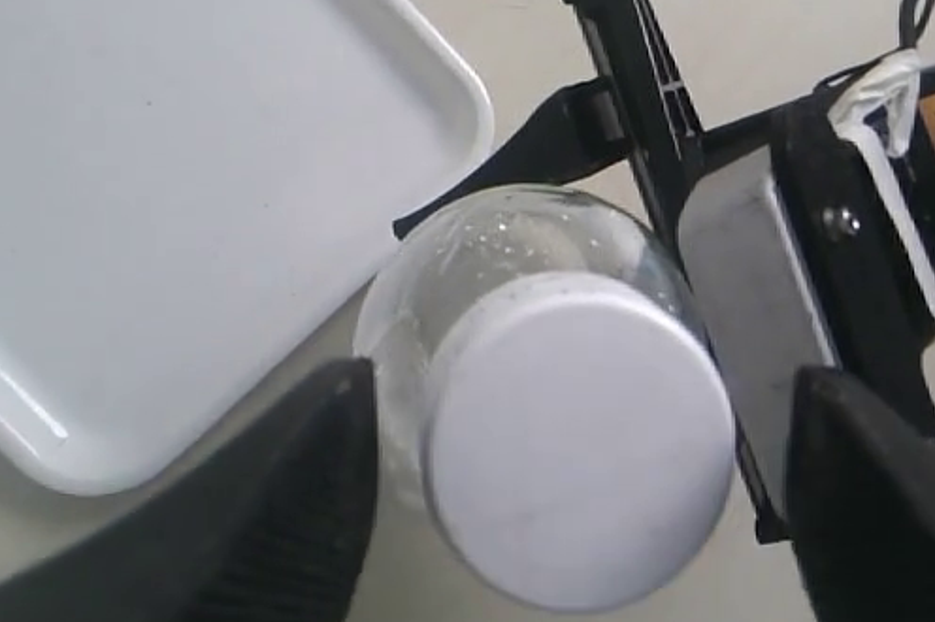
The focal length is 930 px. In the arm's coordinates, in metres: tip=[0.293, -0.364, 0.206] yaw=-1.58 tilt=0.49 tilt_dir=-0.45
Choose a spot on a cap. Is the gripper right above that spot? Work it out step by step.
Cap: at (577, 443)
Spot straight below the gripper: (597, 432)
Offset right in the picture: about -0.003 m
Offset up in the picture: about -0.001 m
Picture right, in the arm's axes = (cos(yaw), sin(yaw)) = (cos(-1.58), sin(-1.58)) = (-0.009, -1.000)
Picture up, in the arm's axes = (-sin(yaw), cos(yaw)) = (1.000, -0.009)
Move = offset right * picture right + offset up * picture up = -0.003 * (-0.009, -1.000) + (-0.001) * (1.000, -0.009) = (-0.001, 0.003) m
Target = tip + move = (0.293, -0.364) + (-0.001, 0.003) = (0.292, -0.361) m
Distance to move = sqrt((-0.001)^2 + 0.003^2) = 0.003 m
Lined up (within 0.02 m)? 0.003 < 0.02, so yes
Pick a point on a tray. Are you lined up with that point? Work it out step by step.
Tray: at (174, 115)
Spot straight below the gripper: (597, 432)
Offset right in the picture: about -0.097 m
Offset up in the picture: about 0.073 m
Picture right, in the arm's axes = (cos(yaw), sin(yaw)) = (cos(-1.58), sin(-1.58)) = (-0.009, -1.000)
Picture up, in the arm's axes = (-sin(yaw), cos(yaw)) = (1.000, -0.009)
Move = offset right * picture right + offset up * picture up = -0.097 * (-0.009, -1.000) + 0.073 * (1.000, -0.009) = (0.074, 0.096) m
Target = tip + move = (0.293, -0.364) + (0.074, 0.096) = (0.367, -0.268) m
Distance to move = sqrt(0.074^2 + 0.096^2) = 0.121 m
Lined up (within 0.02 m)? 0.121 >= 0.02, so no
